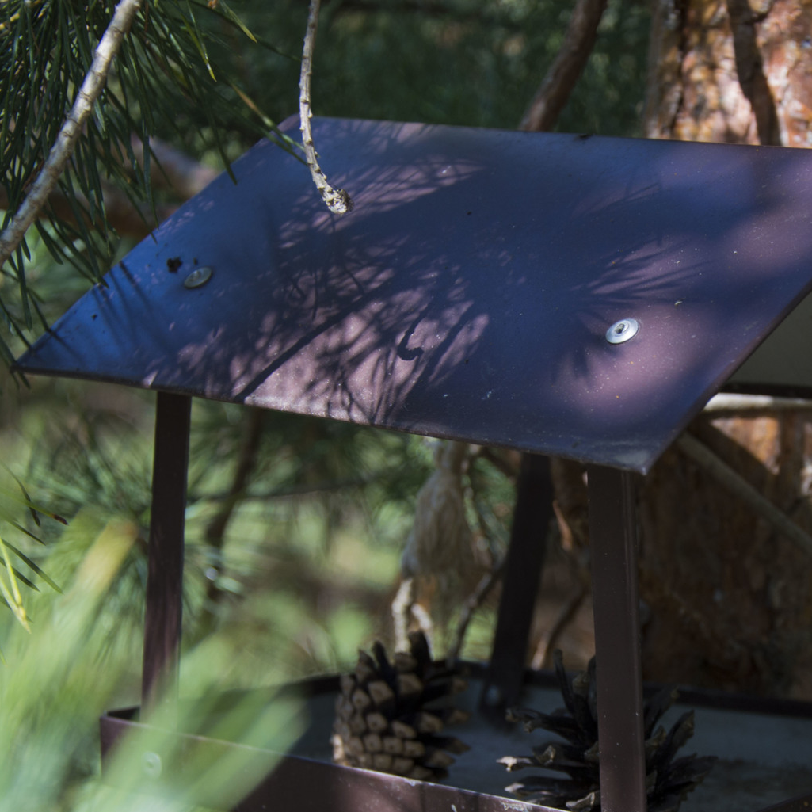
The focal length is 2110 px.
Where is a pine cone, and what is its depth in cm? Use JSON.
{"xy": [587, 752], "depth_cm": 59.0}
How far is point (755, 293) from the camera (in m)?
0.534
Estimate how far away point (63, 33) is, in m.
0.578
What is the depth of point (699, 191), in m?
0.579
